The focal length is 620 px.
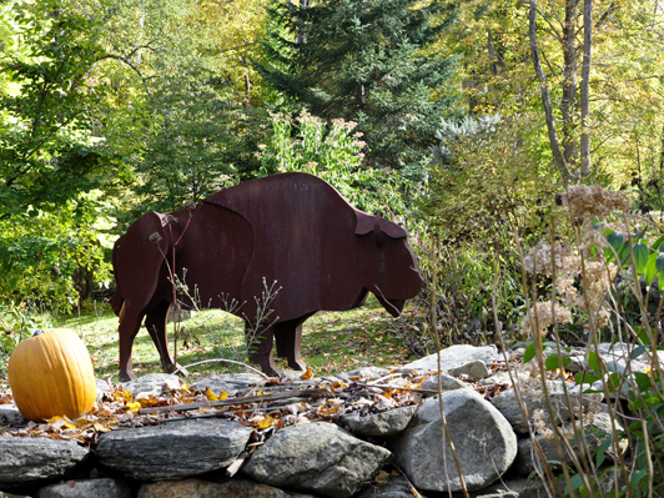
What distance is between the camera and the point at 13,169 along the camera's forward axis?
856 centimetres

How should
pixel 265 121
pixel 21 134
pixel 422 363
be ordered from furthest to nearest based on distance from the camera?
pixel 265 121 → pixel 21 134 → pixel 422 363

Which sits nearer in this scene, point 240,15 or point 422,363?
point 422,363

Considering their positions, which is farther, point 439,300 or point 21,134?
point 21,134

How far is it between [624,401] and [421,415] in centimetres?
116

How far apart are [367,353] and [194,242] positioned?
3.17 meters

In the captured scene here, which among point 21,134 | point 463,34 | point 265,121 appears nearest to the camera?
point 21,134

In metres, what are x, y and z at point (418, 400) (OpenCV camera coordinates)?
(0.47, 0.82, 3.34)

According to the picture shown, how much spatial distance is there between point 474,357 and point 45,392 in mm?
2767

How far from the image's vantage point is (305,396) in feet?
11.5

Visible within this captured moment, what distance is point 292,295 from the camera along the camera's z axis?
16.7 feet

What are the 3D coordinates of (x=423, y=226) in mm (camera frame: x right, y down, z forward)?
(1419, -347, 9497)

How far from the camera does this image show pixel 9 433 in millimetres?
3138

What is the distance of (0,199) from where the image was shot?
8497mm

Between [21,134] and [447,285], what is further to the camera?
[21,134]

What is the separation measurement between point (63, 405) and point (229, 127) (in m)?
14.3

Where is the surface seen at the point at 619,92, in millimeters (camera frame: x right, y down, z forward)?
(8793, -4768, 18617)

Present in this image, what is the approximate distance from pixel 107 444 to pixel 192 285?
8.60ft

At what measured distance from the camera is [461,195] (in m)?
8.59

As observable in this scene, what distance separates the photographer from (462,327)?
6.75 metres

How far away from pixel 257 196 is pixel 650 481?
4382mm

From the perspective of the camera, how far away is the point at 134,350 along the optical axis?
9.55 m

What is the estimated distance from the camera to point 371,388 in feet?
11.7
